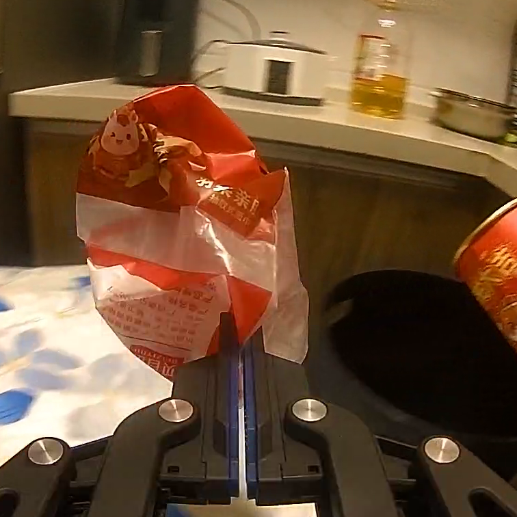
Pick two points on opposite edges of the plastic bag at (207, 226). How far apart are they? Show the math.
Actual size ≈ 6.7 cm
Opposite edges: (83, 245), (292, 214)
Apparent size = sqrt((292 - 83)^2 + (245 - 214)^2) = 211 px
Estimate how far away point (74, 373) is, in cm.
31.4
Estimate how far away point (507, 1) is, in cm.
106.1
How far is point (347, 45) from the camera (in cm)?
119.4
